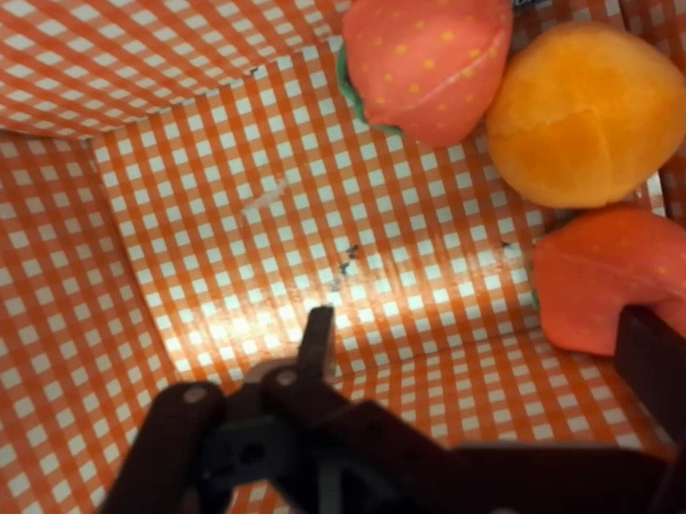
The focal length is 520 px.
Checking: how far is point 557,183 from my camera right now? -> roughly 154 millimetres
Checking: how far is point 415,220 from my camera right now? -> roughly 216 millimetres
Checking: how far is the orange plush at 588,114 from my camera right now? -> roughly 142 millimetres
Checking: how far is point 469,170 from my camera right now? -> roughly 208 millimetres
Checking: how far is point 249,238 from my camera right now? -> roughly 230 millimetres
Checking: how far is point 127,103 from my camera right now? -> roughly 207 millimetres
